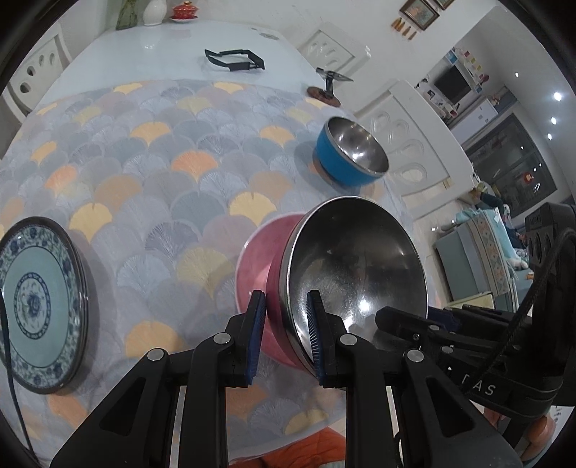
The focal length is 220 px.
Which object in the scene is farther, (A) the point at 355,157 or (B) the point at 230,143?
(A) the point at 355,157

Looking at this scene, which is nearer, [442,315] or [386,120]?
[442,315]

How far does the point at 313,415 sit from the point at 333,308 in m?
0.147

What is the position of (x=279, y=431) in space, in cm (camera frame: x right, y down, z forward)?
(-0.6, 20.3, 17.0)

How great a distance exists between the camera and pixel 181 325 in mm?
176

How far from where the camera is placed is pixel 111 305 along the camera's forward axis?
15.3 centimetres

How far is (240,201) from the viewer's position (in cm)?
25.1

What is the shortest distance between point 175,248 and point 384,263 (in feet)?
0.628

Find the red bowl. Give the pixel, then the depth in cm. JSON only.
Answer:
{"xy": [259, 259], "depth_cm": 16.1}

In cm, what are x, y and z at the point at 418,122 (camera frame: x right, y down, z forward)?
(32.3, -28.6, 41.0)

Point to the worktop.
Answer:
(180, 40)

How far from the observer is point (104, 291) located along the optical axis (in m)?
0.154

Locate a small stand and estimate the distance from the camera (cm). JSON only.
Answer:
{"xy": [328, 90], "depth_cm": 44.0}

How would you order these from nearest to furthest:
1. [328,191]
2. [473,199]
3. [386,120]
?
[328,191]
[386,120]
[473,199]

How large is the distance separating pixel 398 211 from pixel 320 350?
0.362 m

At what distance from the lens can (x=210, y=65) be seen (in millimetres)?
366

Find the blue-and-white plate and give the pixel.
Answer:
(40, 306)

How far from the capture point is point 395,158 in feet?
1.553

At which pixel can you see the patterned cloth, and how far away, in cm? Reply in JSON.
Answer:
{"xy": [144, 173], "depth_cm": 21.4}

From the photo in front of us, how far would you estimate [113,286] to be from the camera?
161 mm

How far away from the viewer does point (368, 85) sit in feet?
1.672

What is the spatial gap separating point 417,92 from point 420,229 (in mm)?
1634
